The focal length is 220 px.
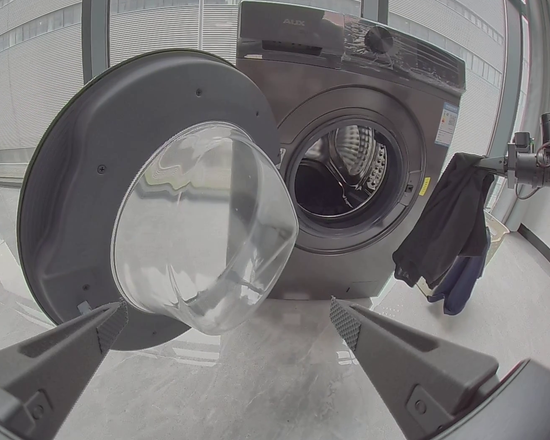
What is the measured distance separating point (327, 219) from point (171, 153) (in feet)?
1.791

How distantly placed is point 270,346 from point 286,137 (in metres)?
0.581

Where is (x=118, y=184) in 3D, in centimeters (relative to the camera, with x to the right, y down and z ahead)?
(-13.5, -2.9, 15.7)

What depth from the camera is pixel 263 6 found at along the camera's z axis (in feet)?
0.980

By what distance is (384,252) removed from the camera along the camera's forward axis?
68.8 cm

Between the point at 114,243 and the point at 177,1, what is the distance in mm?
1294

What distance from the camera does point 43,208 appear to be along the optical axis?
110 mm

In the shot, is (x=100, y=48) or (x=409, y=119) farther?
(x=100, y=48)

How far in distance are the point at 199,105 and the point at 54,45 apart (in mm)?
1426

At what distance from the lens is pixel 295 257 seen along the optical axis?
25.50 inches

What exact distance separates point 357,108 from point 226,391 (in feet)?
2.447

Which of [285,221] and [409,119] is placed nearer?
[285,221]

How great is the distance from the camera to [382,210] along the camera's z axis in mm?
603

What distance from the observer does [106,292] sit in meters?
0.183

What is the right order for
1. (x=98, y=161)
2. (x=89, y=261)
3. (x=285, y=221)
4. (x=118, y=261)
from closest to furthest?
(x=98, y=161), (x=89, y=261), (x=118, y=261), (x=285, y=221)

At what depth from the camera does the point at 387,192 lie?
596mm

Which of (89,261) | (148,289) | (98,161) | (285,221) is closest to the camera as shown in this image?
(98,161)

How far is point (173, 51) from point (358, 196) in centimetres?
76.0

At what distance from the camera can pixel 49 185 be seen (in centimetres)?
10.9

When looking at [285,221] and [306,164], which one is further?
[306,164]

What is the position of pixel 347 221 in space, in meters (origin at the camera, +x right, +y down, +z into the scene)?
(0.218, 0.008, 0.656)

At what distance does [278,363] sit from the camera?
0.580 m

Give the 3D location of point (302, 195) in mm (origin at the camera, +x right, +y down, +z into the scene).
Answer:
(107, -95, 853)
